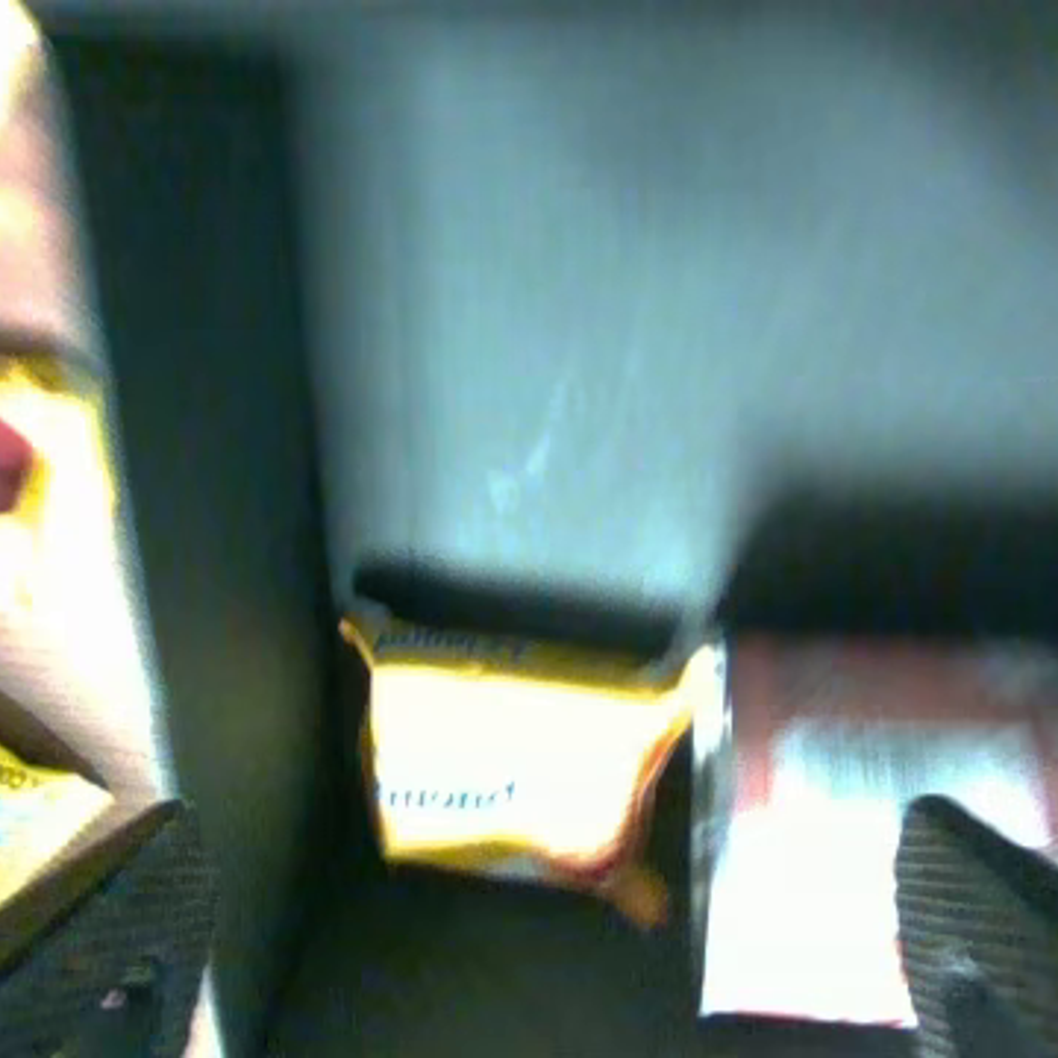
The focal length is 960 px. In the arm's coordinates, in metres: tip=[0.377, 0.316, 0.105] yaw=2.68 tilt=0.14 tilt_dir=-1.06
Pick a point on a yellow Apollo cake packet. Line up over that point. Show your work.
Yellow Apollo cake packet: at (527, 730)
Where the gripper would land: (603, 509)
Error right in the image ≈ -0.012 m
Error up in the image ≈ -0.038 m
Image right, in the arm's axes = (cos(yaw), sin(yaw)) = (cos(2.68), sin(2.68)) = (-0.895, 0.445)
Image up, in the arm's axes = (-sin(yaw), cos(yaw)) = (-0.445, -0.895)
Move = error right * image right + error up * image up = -0.012 * (-0.895, 0.445) + (-0.038) * (-0.445, -0.895) = (0.028, 0.029) m
Target = tip + move = (0.377, 0.316) + (0.028, 0.029) = (0.405, 0.345) m
Distance to move = sqrt(0.028^2 + 0.029^2) = 0.040 m
Lined up before the move (within 0.02 m)? 0.040 >= 0.02, so no
